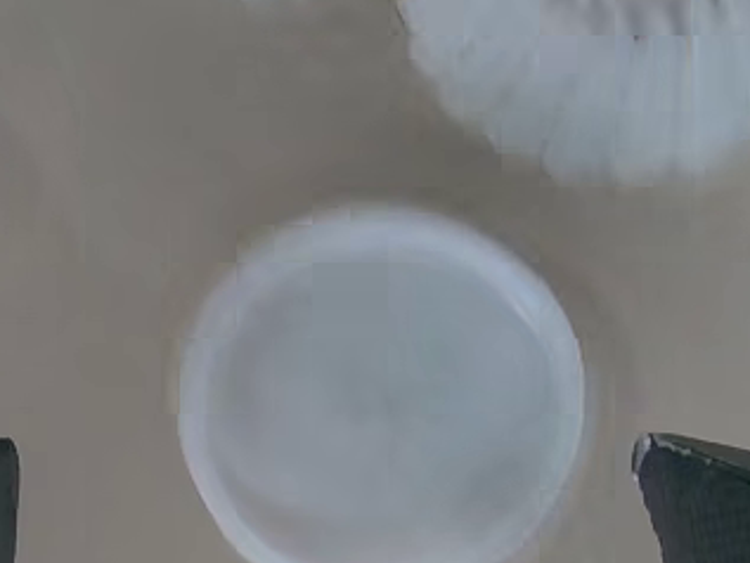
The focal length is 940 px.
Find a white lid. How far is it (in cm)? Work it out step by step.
Pixel: (382, 382)
Opposite edges: (180, 405), (583, 405)
Span in pixels = 583 - 180 = 403 px
Actual span: about 7.1 cm
Distance = focal length * actual span / span in pixels = 940 * 7.1 / 403 = 16.6 cm
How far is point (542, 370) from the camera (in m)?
0.158
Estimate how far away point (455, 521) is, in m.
0.156
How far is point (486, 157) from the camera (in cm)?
17.9
